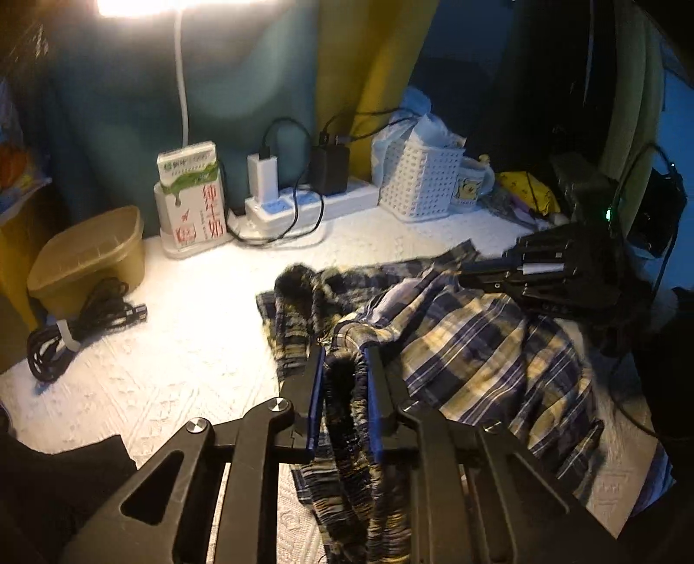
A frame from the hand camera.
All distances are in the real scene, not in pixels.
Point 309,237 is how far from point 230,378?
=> Close to 19.6 centimeters.
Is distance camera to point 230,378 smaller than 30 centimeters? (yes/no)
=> yes
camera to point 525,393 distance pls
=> Its depth is about 13.2 centimeters.
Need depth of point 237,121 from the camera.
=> It's 24.7 centimeters away.
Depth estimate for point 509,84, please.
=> Point 509,84 sits about 46.2 centimeters away.
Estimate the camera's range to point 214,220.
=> 26.8 centimeters, roughly.
